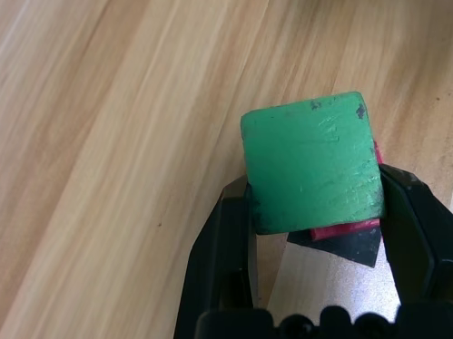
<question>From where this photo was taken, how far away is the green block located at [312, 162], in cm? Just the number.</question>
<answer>11.6</answer>
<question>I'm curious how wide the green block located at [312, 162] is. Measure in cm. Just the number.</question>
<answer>4.2</answer>
